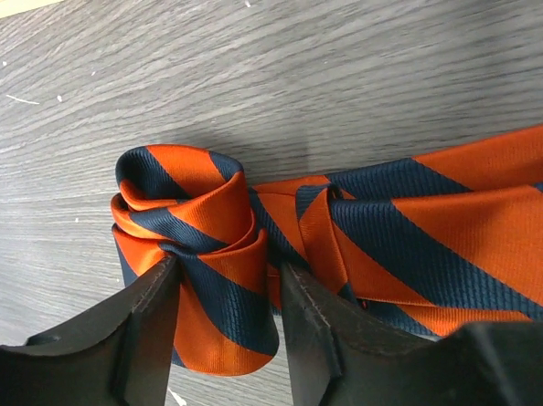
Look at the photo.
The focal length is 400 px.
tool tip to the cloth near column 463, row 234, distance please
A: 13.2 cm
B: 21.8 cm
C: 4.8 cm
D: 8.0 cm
D
